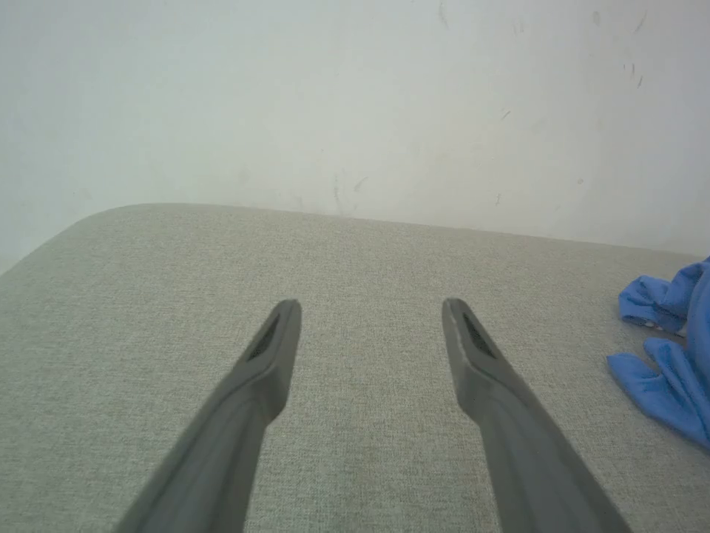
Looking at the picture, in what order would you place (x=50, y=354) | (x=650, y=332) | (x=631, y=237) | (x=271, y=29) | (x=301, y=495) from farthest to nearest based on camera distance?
(x=631, y=237)
(x=271, y=29)
(x=650, y=332)
(x=50, y=354)
(x=301, y=495)

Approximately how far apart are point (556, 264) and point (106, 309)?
0.403 metres

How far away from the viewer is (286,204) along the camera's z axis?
614 mm

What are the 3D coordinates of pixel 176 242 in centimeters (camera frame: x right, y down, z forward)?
(-17.0, -2.3, 36.4)

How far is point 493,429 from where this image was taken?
0.228 ft

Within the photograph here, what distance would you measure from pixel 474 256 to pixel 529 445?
12.89 inches

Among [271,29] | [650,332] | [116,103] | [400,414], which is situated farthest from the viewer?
[116,103]

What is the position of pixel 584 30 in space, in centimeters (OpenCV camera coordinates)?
(30.3, -31.3, 44.7)

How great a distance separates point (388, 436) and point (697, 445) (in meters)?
0.186

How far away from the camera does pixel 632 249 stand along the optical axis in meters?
0.441

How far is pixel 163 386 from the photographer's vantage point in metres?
0.221

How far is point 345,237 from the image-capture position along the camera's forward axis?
0.392 metres

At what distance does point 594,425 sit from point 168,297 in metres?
0.302

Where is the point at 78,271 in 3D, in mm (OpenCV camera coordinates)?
(-232, 4, 322)

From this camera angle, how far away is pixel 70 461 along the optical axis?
18.5 centimetres

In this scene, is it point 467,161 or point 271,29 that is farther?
point 467,161

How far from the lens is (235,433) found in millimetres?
69

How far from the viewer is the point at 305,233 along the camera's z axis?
0.397m

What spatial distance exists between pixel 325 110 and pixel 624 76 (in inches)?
16.83

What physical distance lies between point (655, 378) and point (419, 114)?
433 mm

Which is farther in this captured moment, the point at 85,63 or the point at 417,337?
the point at 85,63

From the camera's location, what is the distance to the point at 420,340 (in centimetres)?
25.5

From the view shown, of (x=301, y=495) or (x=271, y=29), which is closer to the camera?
(x=301, y=495)
